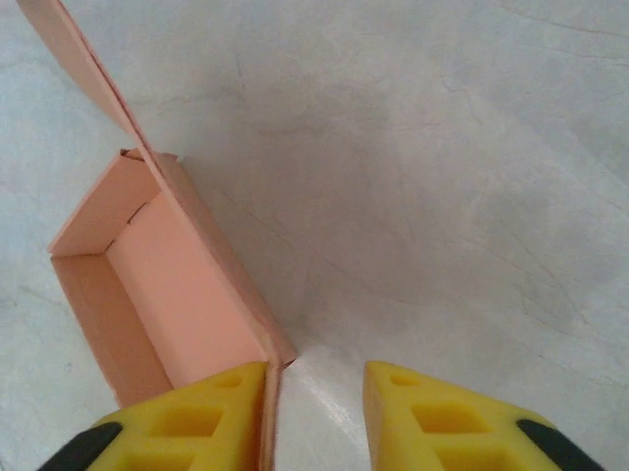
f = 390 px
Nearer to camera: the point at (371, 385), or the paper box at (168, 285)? Should be the point at (371, 385).
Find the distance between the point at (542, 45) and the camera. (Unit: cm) 16.4 cm.
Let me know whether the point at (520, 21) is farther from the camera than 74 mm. Yes.
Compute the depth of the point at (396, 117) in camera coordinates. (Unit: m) It's about 0.193 m away.
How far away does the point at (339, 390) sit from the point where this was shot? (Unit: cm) About 21.4 cm.
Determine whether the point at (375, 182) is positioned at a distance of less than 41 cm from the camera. Yes.
